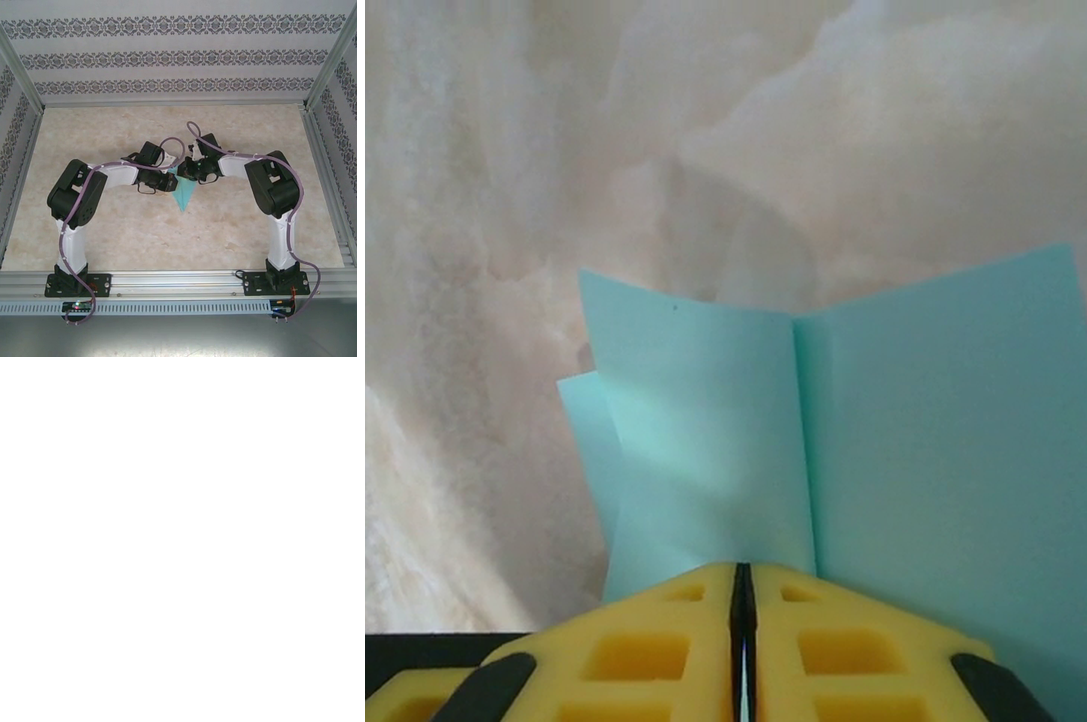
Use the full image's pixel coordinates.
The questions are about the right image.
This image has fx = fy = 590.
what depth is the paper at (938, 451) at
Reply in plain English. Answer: Measured from the camera, the paper at (938, 451) is 0.070 m away.
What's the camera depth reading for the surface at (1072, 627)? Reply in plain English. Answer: In camera coordinates, the surface at (1072, 627) has a depth of 0.063 m.
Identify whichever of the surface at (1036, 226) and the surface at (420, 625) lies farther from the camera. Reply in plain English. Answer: Measured from the camera, the farther of the surface at (1036, 226) and the surface at (420, 625) is the surface at (420, 625).
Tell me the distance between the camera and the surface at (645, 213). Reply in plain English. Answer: The depth of the surface at (645, 213) is 0.103 m.
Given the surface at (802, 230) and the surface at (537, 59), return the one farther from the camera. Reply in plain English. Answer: As for the surface at (802, 230) and the surface at (537, 59), the farther away is the surface at (537, 59).
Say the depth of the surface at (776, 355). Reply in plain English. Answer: In camera coordinates, the surface at (776, 355) has a depth of 0.086 m.
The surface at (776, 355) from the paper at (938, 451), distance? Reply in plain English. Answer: A straight line from the surface at (776, 355) to the paper at (938, 451) would be 0.027 m long.
